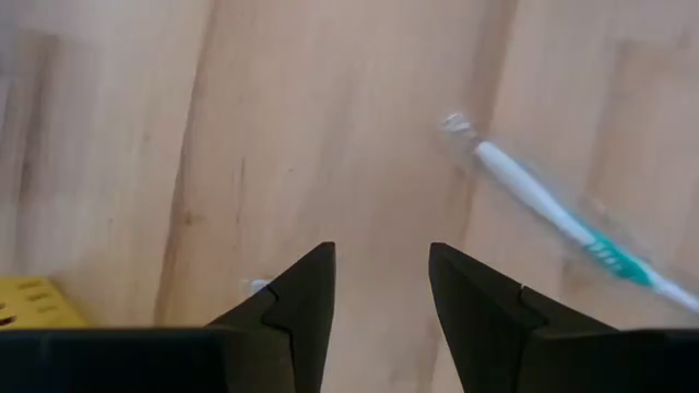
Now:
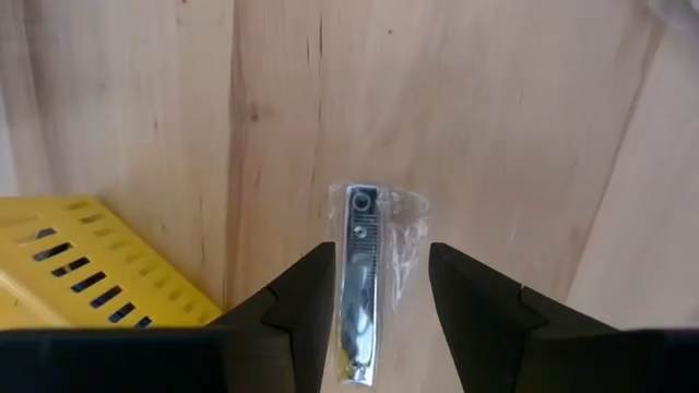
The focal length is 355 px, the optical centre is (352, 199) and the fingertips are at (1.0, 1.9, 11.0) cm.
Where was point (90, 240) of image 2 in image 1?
[32, 315]
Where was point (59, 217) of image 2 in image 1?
[12, 294]
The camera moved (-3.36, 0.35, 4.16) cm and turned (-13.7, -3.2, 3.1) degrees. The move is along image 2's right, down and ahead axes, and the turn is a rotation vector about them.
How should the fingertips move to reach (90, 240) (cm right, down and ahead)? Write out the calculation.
Same point in image 1: (32, 315)
Lens distortion: small
Without the rotation = (32, 315) rotated by (13.7, 3.2, -3.1) degrees = (85, 238)
Disparity in x = 85 - 90 = -5 px, too small to triangulate
Depth by eye: about 12.4 cm
Right of the camera: about -9.3 cm
Down from the camera: about 1.4 cm
Offset = (right, down, depth) - fingertips = (-9.3, 1.4, 12.4) - (1.0, 1.9, 11.0) = (-10.3, -0.5, 1.4) cm
Between the fingers? no
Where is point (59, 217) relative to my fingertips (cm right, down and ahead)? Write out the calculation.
Same point in image 1: (12, 294)
Lens distortion: small
Without the rotation = (12, 294) rotated by (13.7, 3.2, -3.1) degrees = (63, 221)
Disparity in x = 63 - 59 = 4 px, too small to triangulate
Depth by eye: about 12.1 cm
Right of the camera = (x - centre x) * depth / focal length = (59 - 352) * 12.1 / 355 = -10.0 cm
Down from the camera = (y - centre y) * depth / focal length = (217 - 199) * 12.1 / 355 = 0.6 cm
Offset = (right, down, depth) - fingertips = (-10.0, 0.6, 12.1) - (1.0, 1.9, 11.0) = (-11.0, -1.3, 1.1) cm
Between the fingers? no
